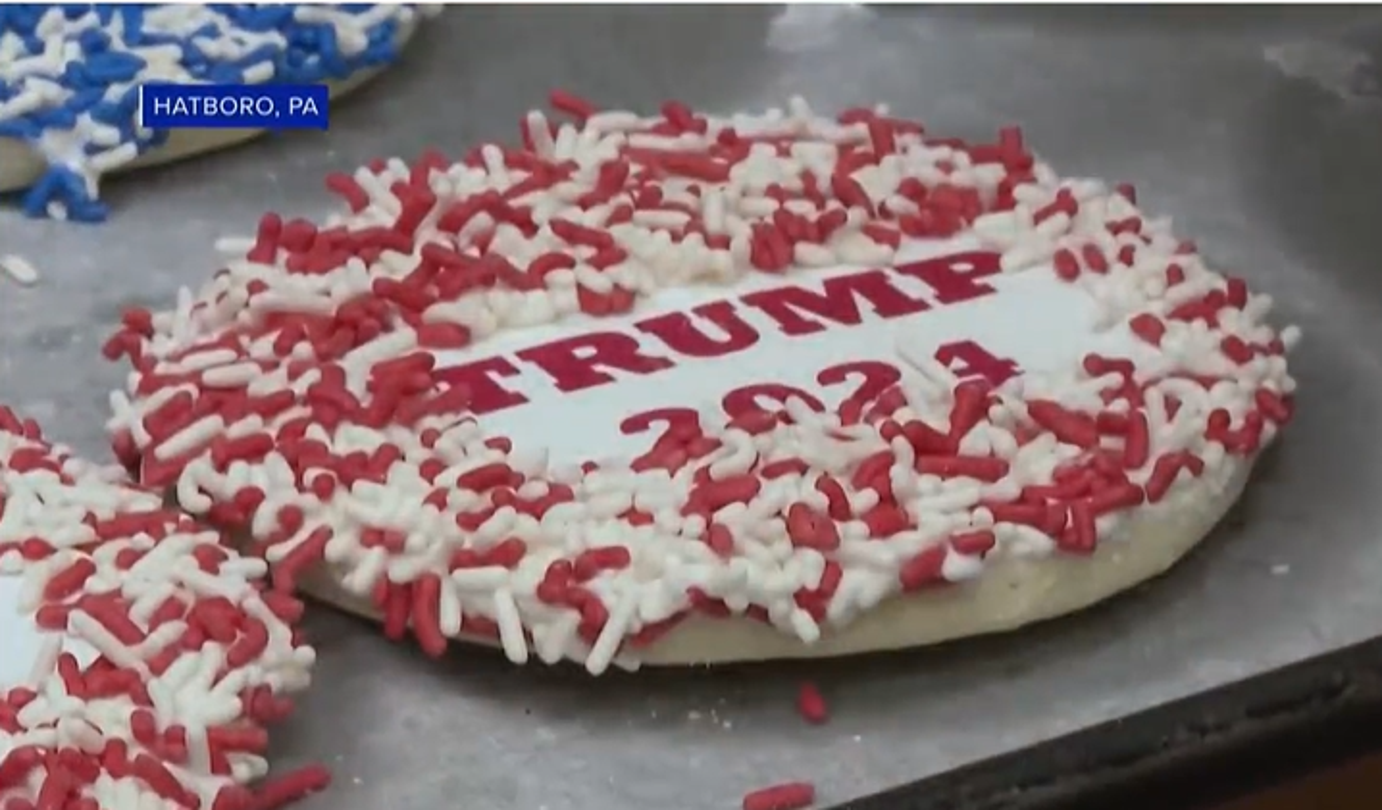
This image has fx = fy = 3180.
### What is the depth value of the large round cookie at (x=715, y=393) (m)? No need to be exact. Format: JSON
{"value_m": 0.26}

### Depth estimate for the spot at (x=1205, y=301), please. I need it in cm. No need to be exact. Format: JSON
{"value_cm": 27}

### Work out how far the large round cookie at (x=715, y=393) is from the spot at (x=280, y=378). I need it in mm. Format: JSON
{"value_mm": 35}

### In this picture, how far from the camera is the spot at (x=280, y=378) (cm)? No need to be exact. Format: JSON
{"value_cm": 26}

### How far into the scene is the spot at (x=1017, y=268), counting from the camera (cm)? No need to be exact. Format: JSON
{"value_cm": 28}

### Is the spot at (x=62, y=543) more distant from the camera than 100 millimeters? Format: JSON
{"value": true}

